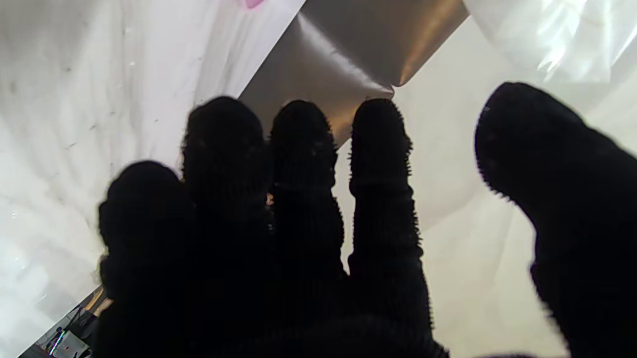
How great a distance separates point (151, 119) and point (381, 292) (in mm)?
298

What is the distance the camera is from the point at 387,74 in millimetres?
461

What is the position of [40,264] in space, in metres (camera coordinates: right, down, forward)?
(-0.297, 0.092, 0.344)

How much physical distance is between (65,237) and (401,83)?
0.45m

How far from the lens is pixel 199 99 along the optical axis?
0.39 m

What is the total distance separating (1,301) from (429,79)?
557mm

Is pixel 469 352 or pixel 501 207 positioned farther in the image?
pixel 469 352

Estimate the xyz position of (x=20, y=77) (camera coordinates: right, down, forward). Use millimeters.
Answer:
(-145, -50, 153)

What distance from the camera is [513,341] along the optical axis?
21.01 inches

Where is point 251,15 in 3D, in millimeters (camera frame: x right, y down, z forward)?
(-70, -170, 339)

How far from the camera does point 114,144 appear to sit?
28.7 cm

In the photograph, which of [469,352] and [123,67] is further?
[469,352]

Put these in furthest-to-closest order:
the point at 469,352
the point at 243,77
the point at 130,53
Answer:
1. the point at 469,352
2. the point at 243,77
3. the point at 130,53

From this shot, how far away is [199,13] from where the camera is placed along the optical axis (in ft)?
0.82

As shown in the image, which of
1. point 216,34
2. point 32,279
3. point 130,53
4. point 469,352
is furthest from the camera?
point 469,352

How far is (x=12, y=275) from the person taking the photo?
0.31 m

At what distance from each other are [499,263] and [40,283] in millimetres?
610

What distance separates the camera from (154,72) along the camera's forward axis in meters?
0.26

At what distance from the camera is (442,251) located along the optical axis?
20.37 inches

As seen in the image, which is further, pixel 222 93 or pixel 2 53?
pixel 222 93

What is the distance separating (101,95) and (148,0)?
0.07 m

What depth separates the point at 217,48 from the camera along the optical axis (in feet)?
1.08

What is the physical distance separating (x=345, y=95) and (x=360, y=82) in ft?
0.09
